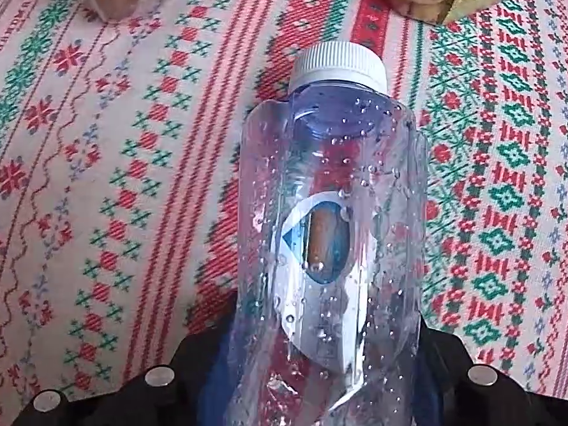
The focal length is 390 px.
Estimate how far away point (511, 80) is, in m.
0.152
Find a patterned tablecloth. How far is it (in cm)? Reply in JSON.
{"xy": [9, 179], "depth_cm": 12.0}
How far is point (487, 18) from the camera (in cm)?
16.1
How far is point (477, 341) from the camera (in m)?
0.131
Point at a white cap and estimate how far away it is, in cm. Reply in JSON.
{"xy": [343, 64], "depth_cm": 11.1}
